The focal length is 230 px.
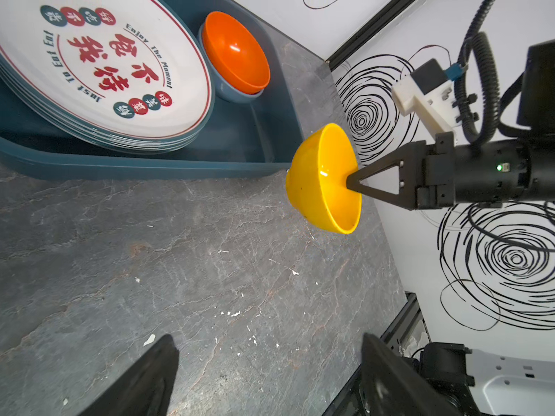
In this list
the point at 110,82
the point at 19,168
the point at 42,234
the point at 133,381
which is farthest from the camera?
the point at 110,82

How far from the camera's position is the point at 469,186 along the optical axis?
229 millimetres

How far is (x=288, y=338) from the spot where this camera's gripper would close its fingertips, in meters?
0.268

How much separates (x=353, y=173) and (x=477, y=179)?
11.5cm

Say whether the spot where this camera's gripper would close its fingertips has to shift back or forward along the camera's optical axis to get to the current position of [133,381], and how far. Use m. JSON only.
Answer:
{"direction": "back", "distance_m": 0.027}

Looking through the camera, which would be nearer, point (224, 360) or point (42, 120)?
point (42, 120)

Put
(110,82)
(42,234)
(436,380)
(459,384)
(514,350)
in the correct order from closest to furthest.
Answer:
1. (42,234)
2. (110,82)
3. (459,384)
4. (436,380)
5. (514,350)

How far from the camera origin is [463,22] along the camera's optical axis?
0.585m

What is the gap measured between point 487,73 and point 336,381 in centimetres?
40.9

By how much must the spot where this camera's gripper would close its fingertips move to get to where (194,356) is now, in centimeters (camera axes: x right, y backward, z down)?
(-8.4, -14.6, 9.4)

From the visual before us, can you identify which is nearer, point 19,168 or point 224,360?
point 19,168

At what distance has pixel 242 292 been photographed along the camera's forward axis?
0.990ft

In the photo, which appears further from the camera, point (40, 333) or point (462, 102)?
point (462, 102)

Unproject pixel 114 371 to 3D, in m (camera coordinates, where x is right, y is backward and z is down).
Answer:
(-0.141, -0.193, 0.131)

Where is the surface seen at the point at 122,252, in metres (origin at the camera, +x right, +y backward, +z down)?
(-0.152, -0.222, 0.041)

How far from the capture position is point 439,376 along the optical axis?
1.180 feet

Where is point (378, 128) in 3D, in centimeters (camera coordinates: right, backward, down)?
(31.0, -72.9, -22.9)

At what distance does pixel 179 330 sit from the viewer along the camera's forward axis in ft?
0.778

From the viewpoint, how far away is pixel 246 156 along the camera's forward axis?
0.372 meters

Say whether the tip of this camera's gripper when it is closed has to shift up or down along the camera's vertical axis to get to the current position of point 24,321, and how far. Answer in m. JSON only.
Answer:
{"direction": "down", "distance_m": 0.027}

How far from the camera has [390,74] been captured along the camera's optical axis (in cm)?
69.8

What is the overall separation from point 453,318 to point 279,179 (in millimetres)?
609

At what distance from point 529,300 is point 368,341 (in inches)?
28.07

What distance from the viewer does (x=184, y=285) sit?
0.253m

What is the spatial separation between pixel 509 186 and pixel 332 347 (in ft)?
1.029

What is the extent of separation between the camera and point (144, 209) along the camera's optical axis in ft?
0.812

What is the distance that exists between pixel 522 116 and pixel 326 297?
0.329 meters
